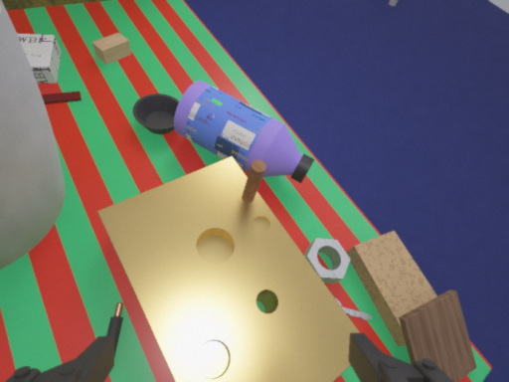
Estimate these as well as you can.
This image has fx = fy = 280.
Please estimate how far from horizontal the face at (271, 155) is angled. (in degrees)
56 deg
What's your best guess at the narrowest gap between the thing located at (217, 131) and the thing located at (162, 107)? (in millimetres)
5 millimetres
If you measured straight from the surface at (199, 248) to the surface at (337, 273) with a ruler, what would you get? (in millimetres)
131 millimetres
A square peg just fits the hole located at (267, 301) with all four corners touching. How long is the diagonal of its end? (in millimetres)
18 millimetres
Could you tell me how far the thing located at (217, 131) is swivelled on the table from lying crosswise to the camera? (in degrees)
28 deg
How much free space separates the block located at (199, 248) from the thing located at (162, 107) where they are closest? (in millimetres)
80 millimetres
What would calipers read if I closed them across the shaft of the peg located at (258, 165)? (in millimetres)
12 millimetres
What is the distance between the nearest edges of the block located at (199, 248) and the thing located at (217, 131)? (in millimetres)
9 millimetres
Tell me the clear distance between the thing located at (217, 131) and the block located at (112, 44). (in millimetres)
147 millimetres
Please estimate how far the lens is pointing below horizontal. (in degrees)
57 deg
